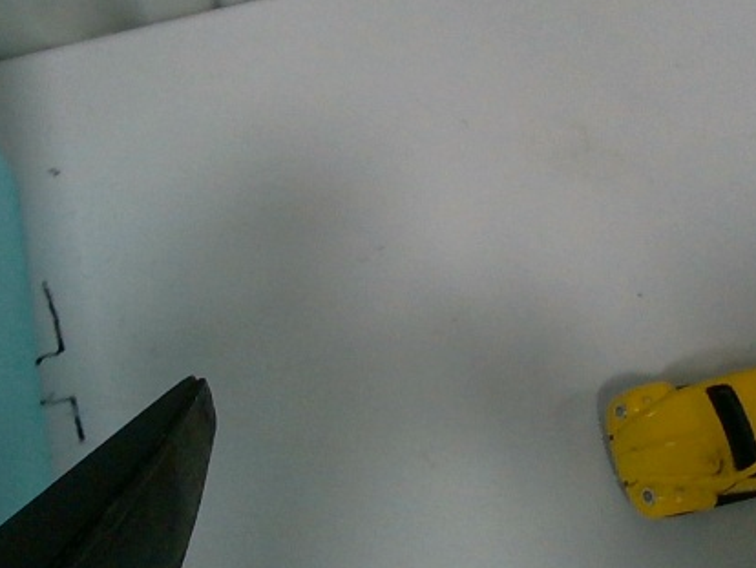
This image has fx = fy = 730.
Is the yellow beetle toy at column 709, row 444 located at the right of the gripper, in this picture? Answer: Yes.
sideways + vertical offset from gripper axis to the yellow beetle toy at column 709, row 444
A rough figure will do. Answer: Right: 0.09m and down: 0.12m.
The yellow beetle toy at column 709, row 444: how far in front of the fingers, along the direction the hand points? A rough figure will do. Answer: 0.11m.
